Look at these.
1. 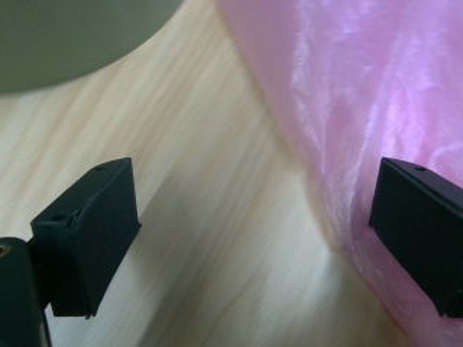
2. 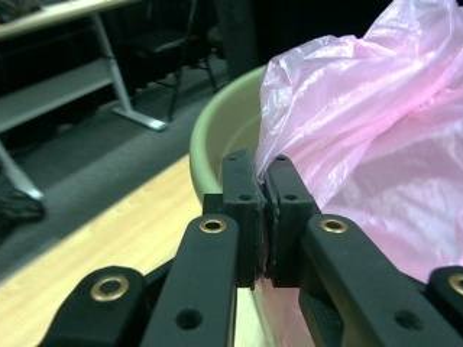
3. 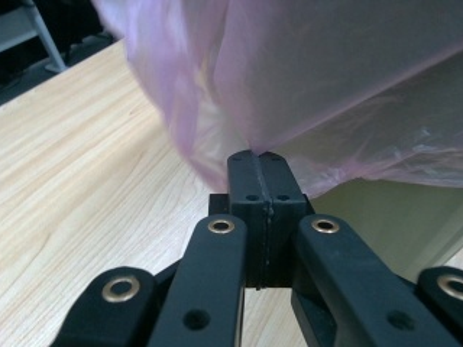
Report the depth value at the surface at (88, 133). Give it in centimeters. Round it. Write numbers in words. thirty-four centimetres
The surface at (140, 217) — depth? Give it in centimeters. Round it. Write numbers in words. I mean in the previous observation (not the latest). forty-one centimetres
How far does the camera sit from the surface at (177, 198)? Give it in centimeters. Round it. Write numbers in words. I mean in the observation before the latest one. forty-three centimetres
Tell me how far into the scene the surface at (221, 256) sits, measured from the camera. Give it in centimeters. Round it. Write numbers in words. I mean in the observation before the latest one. seven centimetres
